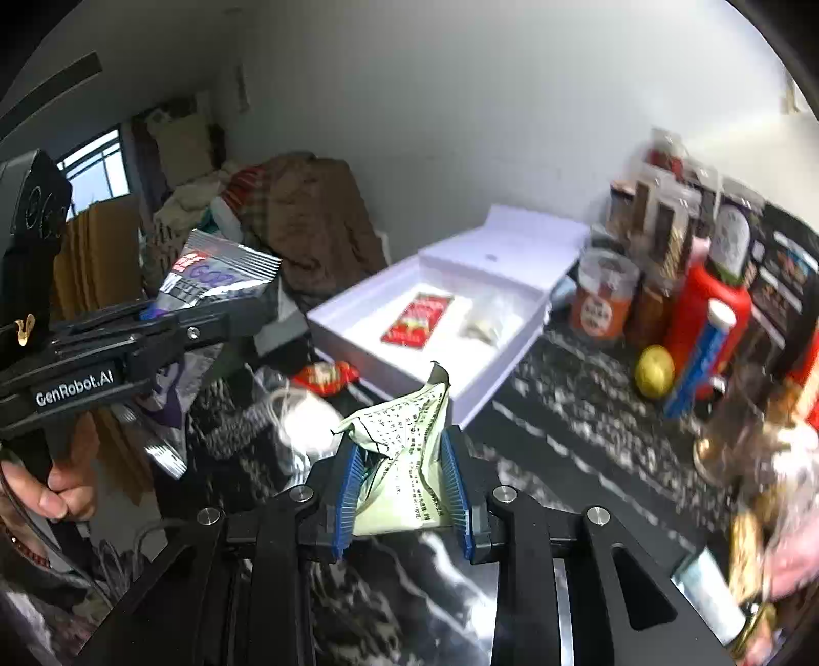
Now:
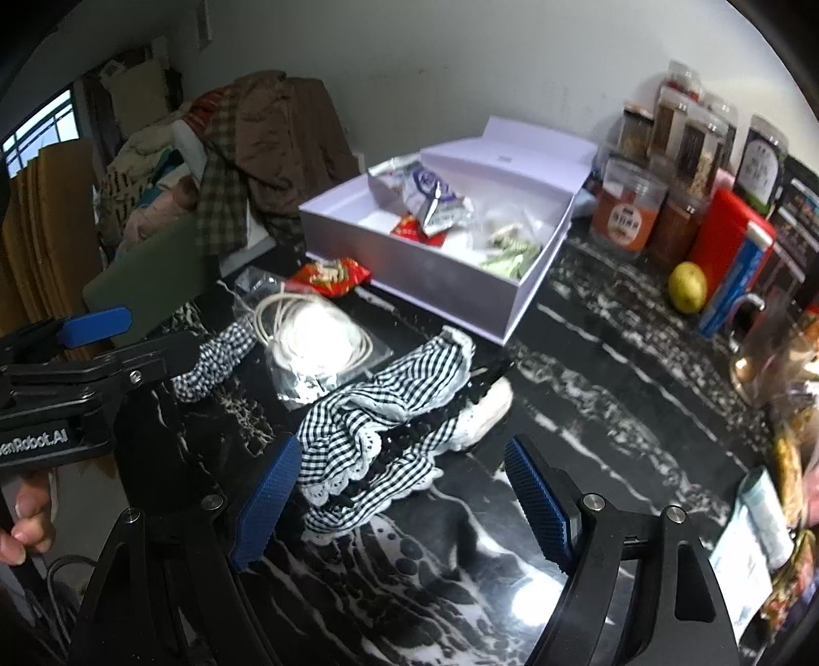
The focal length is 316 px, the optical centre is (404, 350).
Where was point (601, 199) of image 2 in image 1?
[577, 290]
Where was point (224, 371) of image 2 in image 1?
[244, 441]
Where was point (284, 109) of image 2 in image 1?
[311, 192]
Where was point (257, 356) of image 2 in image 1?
[268, 433]
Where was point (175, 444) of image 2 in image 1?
[204, 488]
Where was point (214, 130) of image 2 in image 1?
[249, 211]
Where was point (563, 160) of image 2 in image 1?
[551, 249]
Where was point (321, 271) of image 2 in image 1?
[318, 374]
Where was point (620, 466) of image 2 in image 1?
hidden
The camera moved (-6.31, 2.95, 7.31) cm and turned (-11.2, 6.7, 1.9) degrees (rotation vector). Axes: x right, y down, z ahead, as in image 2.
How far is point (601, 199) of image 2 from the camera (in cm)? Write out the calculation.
Same point in image 1: (577, 290)
Lens distortion: too large to triangulate
Estimated depth ~ 30.8 cm
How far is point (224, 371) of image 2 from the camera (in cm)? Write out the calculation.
Same point in image 1: (244, 441)
Lens distortion: too large to triangulate
Estimated depth ~ 21.0 cm
